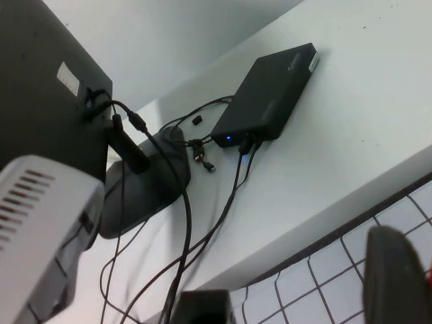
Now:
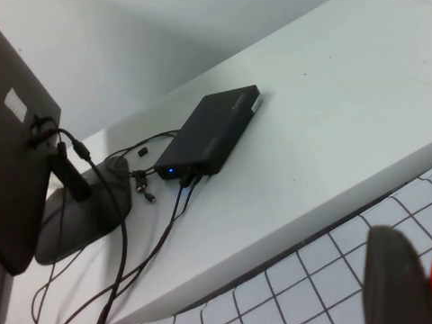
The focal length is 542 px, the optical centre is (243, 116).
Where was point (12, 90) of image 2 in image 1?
[63, 64]
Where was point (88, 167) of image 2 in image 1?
[145, 138]
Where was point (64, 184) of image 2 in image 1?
[122, 156]
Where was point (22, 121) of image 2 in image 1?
[75, 94]
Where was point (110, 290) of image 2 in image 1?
[178, 262]
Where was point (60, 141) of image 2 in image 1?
[115, 114]
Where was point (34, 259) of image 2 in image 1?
[99, 234]
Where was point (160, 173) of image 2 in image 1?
[217, 141]
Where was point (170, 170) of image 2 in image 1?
[228, 137]
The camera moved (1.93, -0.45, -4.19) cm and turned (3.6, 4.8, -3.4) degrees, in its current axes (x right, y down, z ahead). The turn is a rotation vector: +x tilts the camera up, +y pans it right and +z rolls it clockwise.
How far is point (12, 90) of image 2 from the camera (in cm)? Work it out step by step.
In image 1: (63, 64)
Lens distortion: small
Corrected for the turn = (63, 64) rotated by (-3.6, -4.8, 3.4) degrees = (15, 85)
Shift in y = 85 - 90 = -5 px, too small to triangulate
Depth: about 89.0 cm
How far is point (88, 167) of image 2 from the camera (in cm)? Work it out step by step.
In image 1: (145, 138)
Lens distortion: small
Corrected for the turn = (145, 138) rotated by (-3.6, -4.8, 3.4) degrees = (95, 166)
Shift in x = 95 - 88 = 7 px, too small to triangulate
Depth: about 101.0 cm
